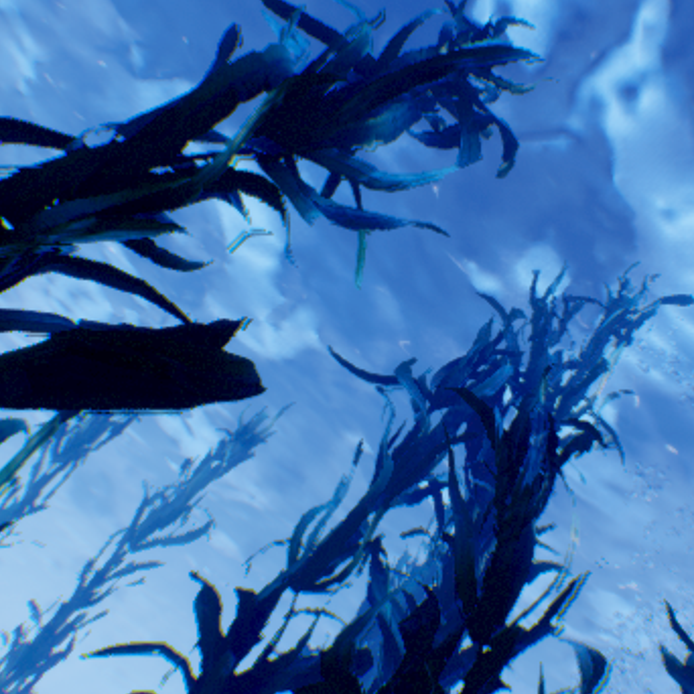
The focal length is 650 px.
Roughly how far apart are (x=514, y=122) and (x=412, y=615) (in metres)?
8.54

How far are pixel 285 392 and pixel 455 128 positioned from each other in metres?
14.6

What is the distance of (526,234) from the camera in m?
10.5

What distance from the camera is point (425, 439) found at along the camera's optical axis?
149 inches

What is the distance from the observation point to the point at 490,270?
11372mm

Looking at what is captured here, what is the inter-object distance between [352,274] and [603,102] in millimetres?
6254

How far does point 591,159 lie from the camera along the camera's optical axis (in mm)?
9052

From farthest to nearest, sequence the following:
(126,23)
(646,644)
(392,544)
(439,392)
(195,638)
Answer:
1. (195,638)
2. (392,544)
3. (646,644)
4. (126,23)
5. (439,392)

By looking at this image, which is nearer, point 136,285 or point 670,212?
point 136,285

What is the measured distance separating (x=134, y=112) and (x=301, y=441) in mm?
9415

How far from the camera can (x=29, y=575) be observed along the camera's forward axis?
164 ft

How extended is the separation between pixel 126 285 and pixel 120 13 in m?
12.2

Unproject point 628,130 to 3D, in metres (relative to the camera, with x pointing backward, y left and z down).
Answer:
(-8.51, -3.96, -3.05)

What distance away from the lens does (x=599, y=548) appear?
1485 cm

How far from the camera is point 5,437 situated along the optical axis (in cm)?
268

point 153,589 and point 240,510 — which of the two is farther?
point 153,589

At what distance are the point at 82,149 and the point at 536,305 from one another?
3.88 m

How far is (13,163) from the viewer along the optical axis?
1717cm

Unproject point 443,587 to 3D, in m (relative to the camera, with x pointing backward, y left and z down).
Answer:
(-3.90, -0.60, 1.43)

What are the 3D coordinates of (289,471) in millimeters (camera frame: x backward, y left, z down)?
(-20293, 1574, 3722)

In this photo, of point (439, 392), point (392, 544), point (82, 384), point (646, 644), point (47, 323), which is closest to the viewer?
point (47, 323)

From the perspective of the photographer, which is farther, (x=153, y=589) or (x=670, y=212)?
(x=153, y=589)

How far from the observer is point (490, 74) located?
9.91 ft
